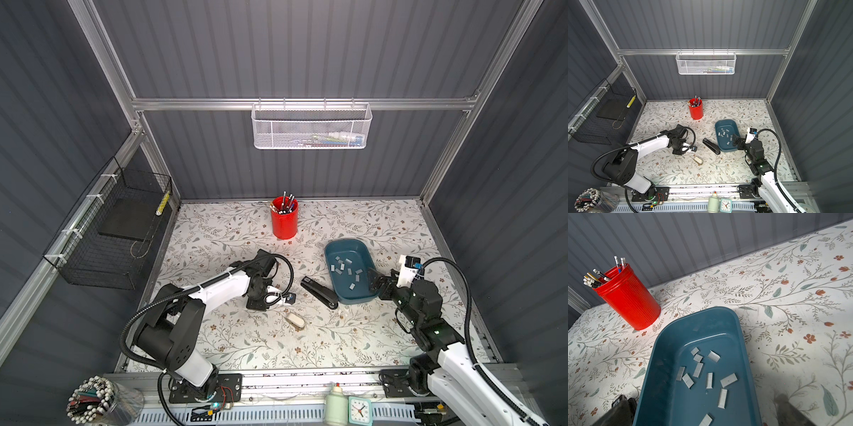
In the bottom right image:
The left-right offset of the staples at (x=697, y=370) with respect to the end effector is 0.9 cm to the left.
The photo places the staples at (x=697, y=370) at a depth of 28.5 cm.
